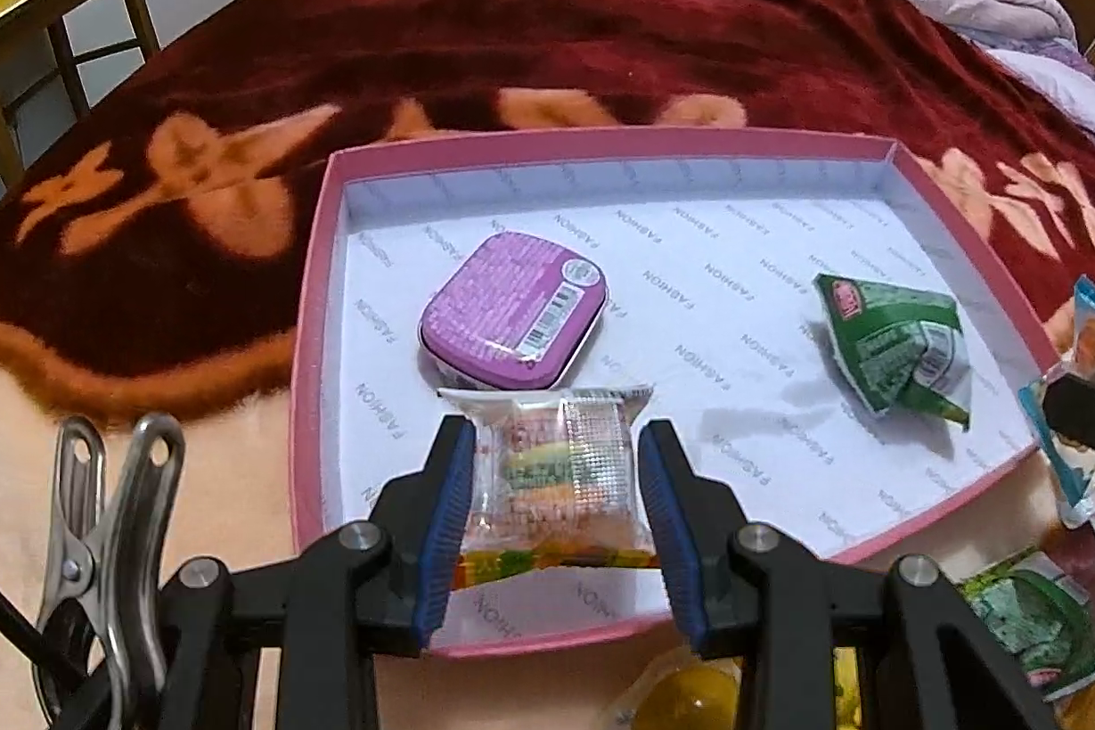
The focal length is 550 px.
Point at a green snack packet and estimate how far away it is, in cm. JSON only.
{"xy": [898, 345], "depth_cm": 15.4}
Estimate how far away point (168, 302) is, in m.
0.180
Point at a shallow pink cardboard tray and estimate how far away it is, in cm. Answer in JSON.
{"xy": [710, 233], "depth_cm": 22.4}
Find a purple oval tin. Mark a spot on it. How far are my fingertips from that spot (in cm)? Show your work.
Where the fingertips would meet: pixel (550, 435), depth ~ 13.1 cm
Purple oval tin: pixel (522, 305), depth ~ 16.7 cm
Ahead = object depth - fingertip depth = 16.7 - 13.1 = 3.6 cm
Right of the fingertips ~ -0.9 cm
Down from the fingertips ~ -3.1 cm
Distance = sqrt(ahead**2 + right**2 + down**2) = sqrt(3.6**2 + (-0.9)**2 + (-3.1)**2) = 4.8 cm
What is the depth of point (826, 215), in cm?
24.1
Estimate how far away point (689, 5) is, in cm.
50.6
